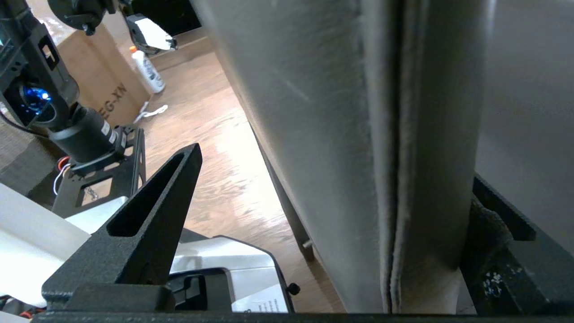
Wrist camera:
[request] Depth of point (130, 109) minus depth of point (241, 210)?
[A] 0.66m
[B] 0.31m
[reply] A
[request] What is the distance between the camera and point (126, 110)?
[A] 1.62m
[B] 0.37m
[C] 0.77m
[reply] A
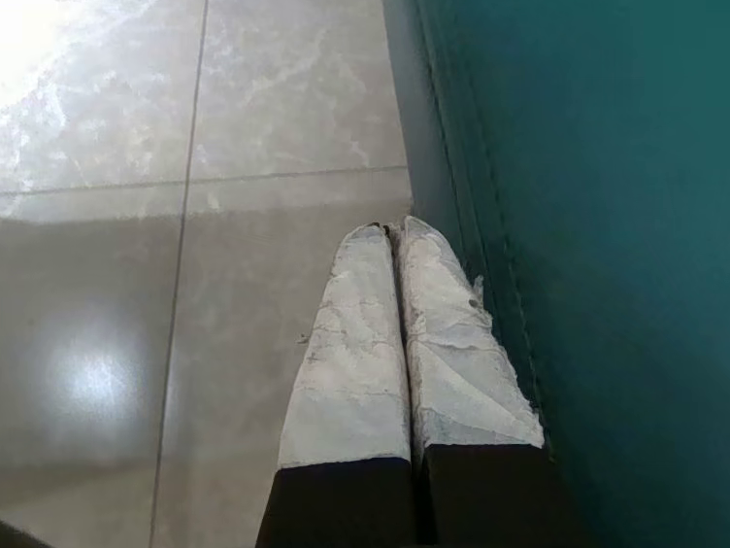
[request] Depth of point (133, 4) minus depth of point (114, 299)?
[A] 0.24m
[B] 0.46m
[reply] B
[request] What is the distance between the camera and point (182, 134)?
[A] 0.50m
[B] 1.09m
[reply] B
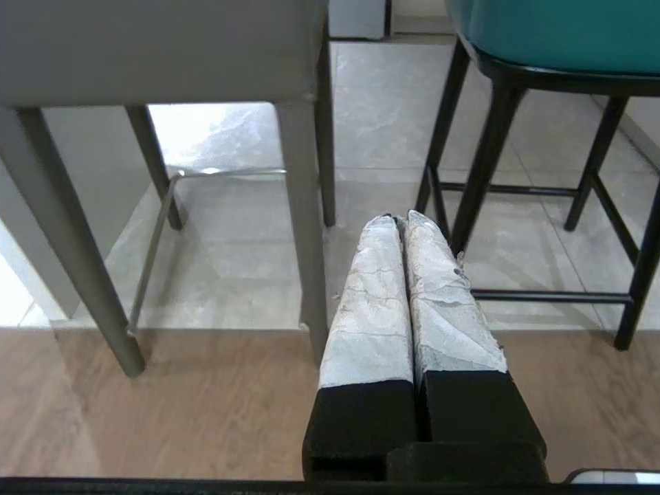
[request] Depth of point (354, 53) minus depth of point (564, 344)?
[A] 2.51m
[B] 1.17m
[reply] B
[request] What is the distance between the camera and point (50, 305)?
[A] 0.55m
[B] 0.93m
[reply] B
